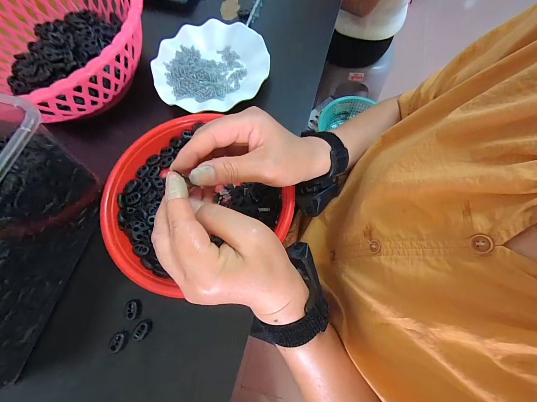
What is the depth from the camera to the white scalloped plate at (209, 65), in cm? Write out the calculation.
Edge pixels: (150, 65), (270, 65)
Real span across the line of sight ≈ 20.1 cm
Span in the image = 270 - 150 = 120 px
Focal length ≈ 230 px
Distance from the camera = focal length * real span / span in the image = 230 * 20.1 / 120 = 38.5 cm
